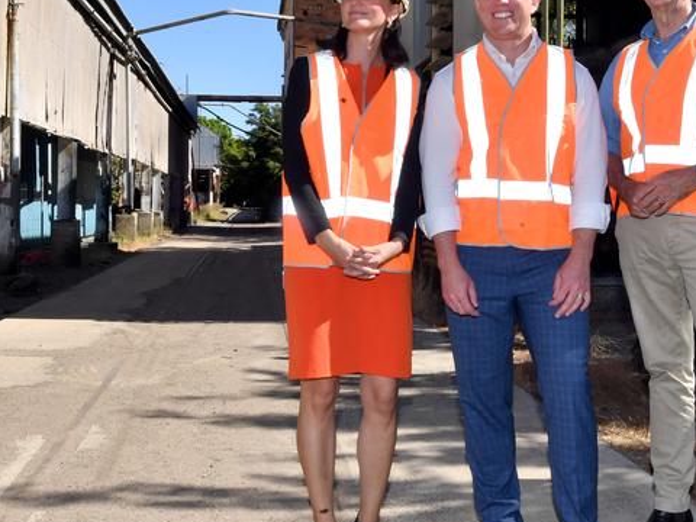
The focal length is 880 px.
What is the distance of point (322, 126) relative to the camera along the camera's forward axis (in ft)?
10.0

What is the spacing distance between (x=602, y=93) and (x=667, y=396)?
1209mm

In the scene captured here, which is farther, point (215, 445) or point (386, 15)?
point (215, 445)

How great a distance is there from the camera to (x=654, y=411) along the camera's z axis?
3323 millimetres

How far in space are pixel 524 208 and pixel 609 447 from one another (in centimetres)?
233

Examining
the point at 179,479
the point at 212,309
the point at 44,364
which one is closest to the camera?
the point at 179,479

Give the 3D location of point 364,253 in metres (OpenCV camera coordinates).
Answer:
(0.06, -0.03, 2.93)

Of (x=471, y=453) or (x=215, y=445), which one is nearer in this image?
(x=471, y=453)

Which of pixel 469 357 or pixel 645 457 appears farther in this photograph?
pixel 645 457

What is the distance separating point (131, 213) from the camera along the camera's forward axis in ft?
85.5

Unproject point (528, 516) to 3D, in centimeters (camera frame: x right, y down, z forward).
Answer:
(77, 109, 375)

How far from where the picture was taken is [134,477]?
4386 mm

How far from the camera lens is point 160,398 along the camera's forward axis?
6.17 m

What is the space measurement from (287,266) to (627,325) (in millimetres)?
6454

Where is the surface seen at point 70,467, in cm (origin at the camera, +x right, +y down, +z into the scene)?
(-140, 104, 457)

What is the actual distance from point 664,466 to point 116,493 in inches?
96.1

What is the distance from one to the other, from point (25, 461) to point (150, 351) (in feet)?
11.0

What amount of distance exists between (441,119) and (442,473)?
2099 mm

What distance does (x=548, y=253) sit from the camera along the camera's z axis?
3.01 meters

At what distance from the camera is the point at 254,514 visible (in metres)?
3.88

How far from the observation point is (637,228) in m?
3.26

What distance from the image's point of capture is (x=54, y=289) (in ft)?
44.7

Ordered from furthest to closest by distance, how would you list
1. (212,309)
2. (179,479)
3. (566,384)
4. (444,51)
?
(444,51) > (212,309) > (179,479) > (566,384)
